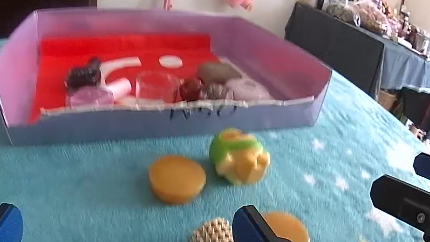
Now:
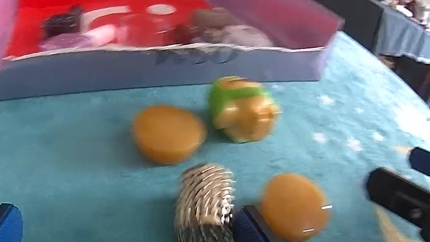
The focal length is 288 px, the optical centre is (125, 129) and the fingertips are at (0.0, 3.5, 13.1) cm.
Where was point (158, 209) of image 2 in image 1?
out of view
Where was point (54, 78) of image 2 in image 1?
[80, 129]
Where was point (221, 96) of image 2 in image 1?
[222, 148]
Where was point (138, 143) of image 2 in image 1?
[152, 187]
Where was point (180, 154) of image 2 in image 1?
[187, 196]
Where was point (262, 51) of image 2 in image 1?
[259, 105]
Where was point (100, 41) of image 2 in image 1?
[118, 95]
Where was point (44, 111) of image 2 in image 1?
[72, 157]
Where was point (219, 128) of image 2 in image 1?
[220, 174]
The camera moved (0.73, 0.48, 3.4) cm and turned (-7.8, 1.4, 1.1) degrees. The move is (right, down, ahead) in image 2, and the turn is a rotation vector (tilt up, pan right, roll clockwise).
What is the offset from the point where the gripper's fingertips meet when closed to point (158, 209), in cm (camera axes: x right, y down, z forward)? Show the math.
Match in image 1: out of view, so can't triangulate
Depth by eye ~ 13.3 cm
Right of the camera = (x - centre x) * depth / focal length = (158 - 125) * 13.3 / 288 = 1.5 cm
Down from the camera = (y - centre y) * depth / focal length = (209 - 129) * 13.3 / 288 = 3.7 cm
Offset = (right, down, depth) - fingertips = (1.5, 3.7, 13.3) - (0.0, 3.5, 13.1) = (1.5, 0.2, 0.2) cm
Would closing now pinch that exact spot? yes
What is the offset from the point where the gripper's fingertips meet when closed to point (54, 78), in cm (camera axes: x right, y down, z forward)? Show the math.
Match in image 1: (80, 129)
Lens distortion: too large to triangulate
Depth by eye ~ 18.0 cm
Right of the camera ~ -4.6 cm
Down from the camera ~ -3.3 cm
Offset = (right, down, depth) - fingertips = (-4.6, -3.3, 18.0) - (0.0, 3.5, 13.1) = (-4.6, -6.8, 4.9) cm
Would closing now pinch that exact spot? no
